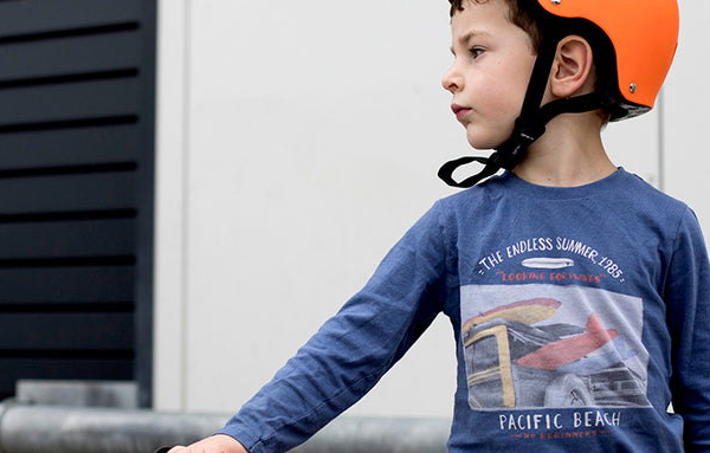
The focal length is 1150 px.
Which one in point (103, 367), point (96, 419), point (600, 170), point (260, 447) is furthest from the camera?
point (103, 367)

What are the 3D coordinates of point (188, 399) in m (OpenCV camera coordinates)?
(-0.57, 0.59, 3.89)

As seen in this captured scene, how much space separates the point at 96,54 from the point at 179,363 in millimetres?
1324

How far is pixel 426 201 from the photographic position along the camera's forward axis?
11.7 ft

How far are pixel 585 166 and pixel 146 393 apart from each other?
257 cm

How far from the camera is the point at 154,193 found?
410 centimetres

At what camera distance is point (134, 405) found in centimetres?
337

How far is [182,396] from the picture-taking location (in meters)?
3.90

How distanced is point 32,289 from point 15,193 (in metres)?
0.40

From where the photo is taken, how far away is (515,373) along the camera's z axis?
1.63 meters

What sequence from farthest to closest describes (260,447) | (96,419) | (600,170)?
(96,419) > (600,170) > (260,447)

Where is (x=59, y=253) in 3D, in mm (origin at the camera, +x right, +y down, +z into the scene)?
(-1162, 107, 4516)

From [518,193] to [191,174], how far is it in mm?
2377

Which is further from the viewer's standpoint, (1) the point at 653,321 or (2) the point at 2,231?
(2) the point at 2,231

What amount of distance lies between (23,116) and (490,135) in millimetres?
3321

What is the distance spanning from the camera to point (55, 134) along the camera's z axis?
457 cm

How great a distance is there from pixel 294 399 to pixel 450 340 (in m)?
1.95

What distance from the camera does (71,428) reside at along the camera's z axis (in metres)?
3.11

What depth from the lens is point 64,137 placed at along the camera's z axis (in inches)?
179

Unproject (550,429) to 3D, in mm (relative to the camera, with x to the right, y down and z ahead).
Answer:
(275, 285, 1606)

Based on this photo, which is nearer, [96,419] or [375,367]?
[375,367]

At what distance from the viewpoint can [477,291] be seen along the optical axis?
1680 millimetres
